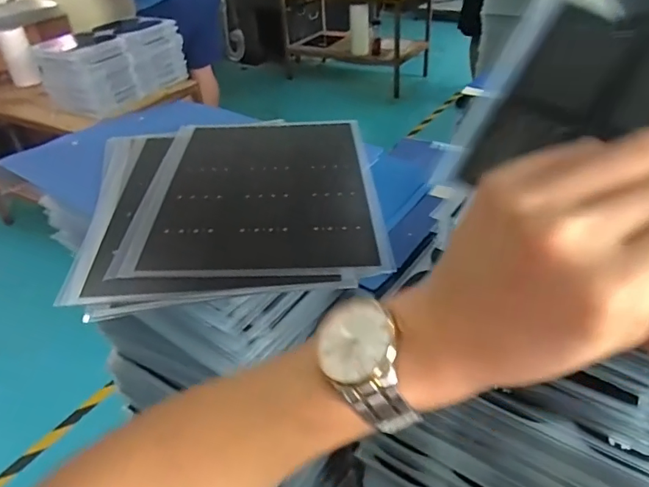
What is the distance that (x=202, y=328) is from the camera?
1.369ft

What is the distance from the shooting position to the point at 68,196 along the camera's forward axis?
54.7 centimetres

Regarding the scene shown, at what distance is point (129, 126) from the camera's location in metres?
0.586

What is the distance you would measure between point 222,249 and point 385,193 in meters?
0.155

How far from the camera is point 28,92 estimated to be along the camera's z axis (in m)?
1.813

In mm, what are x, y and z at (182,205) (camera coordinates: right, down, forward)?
(-122, -32, 418)

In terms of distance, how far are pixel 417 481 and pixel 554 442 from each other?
21.9 cm

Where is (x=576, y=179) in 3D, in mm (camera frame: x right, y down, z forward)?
(92, -23, 176)

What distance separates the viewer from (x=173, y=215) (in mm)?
407

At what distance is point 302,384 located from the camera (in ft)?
0.741

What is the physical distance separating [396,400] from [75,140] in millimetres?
488

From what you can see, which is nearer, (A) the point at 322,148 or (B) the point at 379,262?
(B) the point at 379,262

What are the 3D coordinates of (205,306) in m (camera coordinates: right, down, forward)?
(-0.102, 0.054, 0.419)

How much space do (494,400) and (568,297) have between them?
33.9cm

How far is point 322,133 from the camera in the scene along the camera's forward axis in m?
0.543

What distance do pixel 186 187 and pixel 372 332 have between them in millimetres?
284

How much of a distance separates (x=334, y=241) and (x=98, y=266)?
0.571 feet

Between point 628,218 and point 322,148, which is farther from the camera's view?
point 322,148

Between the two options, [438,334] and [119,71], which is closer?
[438,334]

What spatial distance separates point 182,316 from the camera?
0.426 m

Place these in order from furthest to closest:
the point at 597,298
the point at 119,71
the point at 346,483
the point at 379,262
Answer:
1. the point at 119,71
2. the point at 346,483
3. the point at 379,262
4. the point at 597,298

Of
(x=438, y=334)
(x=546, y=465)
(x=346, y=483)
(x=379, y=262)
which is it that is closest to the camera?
(x=438, y=334)

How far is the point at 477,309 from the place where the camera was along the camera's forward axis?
0.646ft
